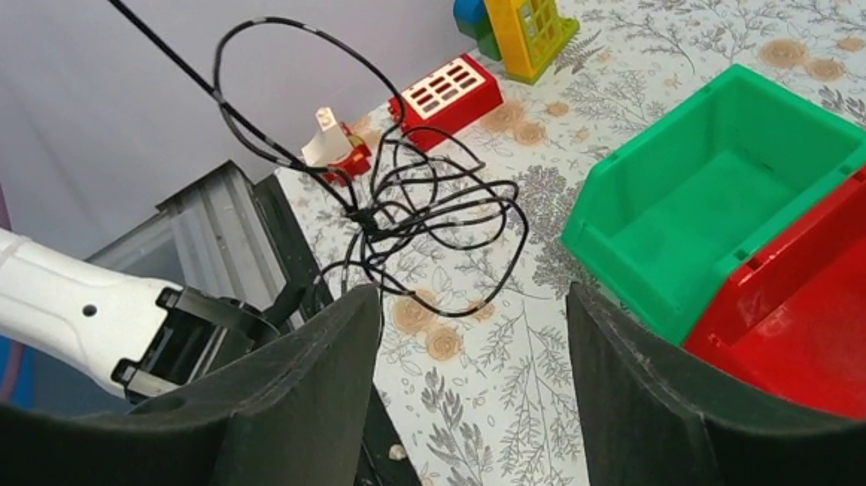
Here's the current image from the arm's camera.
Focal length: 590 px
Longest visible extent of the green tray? About 7.2 inches, I think.
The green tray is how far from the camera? Maybe 18.4 inches.
